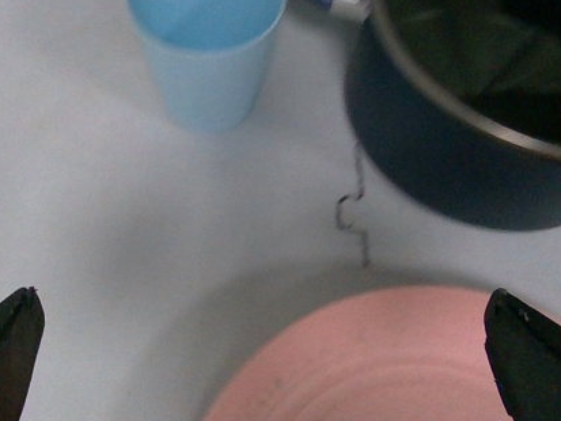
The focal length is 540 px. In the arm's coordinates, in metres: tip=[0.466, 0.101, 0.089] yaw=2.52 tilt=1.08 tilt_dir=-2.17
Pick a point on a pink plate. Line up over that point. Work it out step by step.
Pink plate: pixel (379, 402)
Going straight down, the gripper lands at: (226, 412)
Error right in the picture ≈ 0.070 m
Error up in the picture ≈ 0.009 m
Picture right, in the arm's axes = (cos(yaw), sin(yaw)) = (cos(2.52), sin(2.52)) = (-0.813, 0.582)
Picture up, in the arm's axes = (-sin(yaw), cos(yaw)) = (-0.582, -0.813)
Move = error right × picture right + error up × picture up = 0.070 × (-0.813, 0.582) + 0.009 × (-0.582, -0.813) = (-0.062, 0.033) m
Goal = tip + move = (0.466, 0.101) + (-0.062, 0.033) = (0.404, 0.134) m
Length of the move = √((-0.062)² + 0.033²) = 0.070 m
Lined up before moving (within 0.02 m)? 0.070 ≥ 0.02, so no
